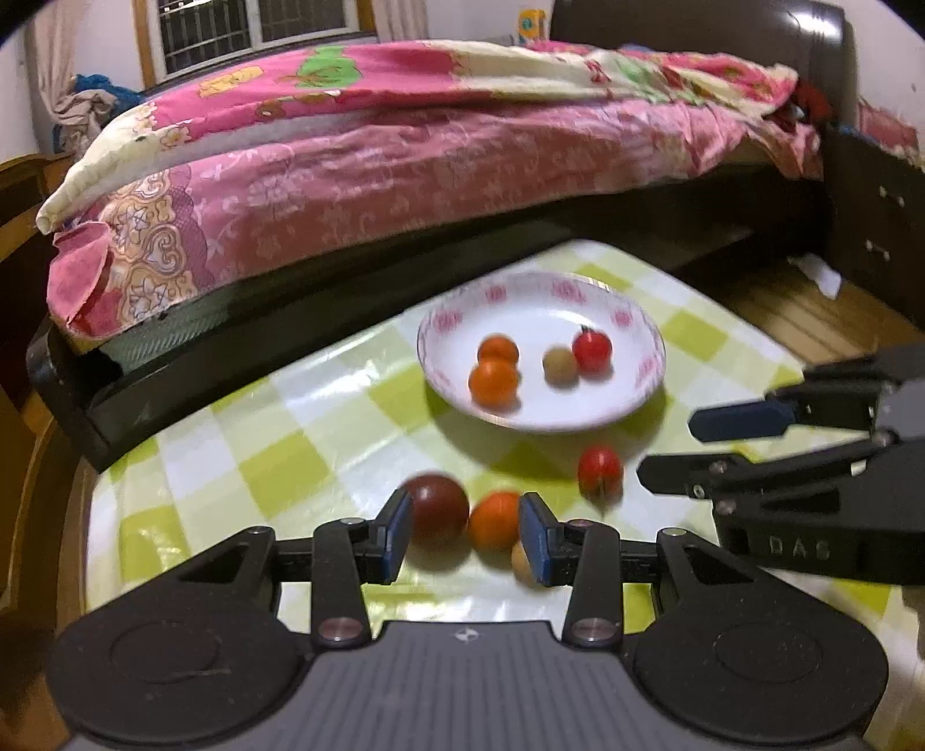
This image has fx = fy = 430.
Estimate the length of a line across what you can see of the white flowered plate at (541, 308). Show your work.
Actual size ≈ 17.7 cm
Edge pixels: (417, 351), (664, 351)
Size in pixels = 664 - 417 = 247 px
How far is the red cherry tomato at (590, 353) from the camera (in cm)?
31.5
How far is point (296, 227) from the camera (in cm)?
29.9
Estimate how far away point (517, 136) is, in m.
0.364
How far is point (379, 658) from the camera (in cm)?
5.2
